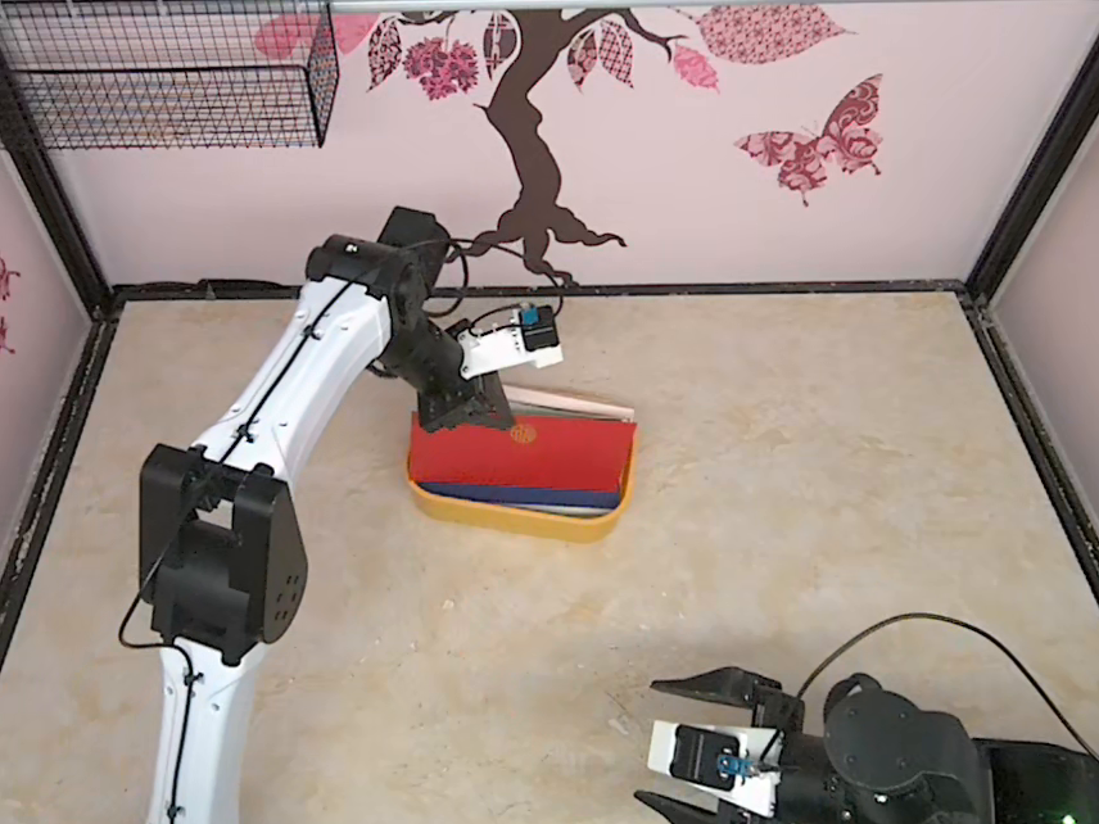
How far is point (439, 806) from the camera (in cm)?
83.2
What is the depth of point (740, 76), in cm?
105.5
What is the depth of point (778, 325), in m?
1.21
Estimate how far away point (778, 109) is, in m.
1.08
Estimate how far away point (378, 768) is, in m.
0.85
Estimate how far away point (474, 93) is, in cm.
108.3
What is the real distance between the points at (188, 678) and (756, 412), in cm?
73.4
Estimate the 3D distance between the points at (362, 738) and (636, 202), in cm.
71.8
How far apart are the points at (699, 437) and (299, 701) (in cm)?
52.7
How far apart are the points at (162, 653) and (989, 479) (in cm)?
89.3
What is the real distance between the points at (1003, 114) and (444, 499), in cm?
79.1
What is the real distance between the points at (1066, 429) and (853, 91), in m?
0.48
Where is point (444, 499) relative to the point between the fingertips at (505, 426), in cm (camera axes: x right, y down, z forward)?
-6.2, 8.0, 5.9
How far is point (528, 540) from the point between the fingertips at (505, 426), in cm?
15.3
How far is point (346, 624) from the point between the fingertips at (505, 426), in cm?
26.4
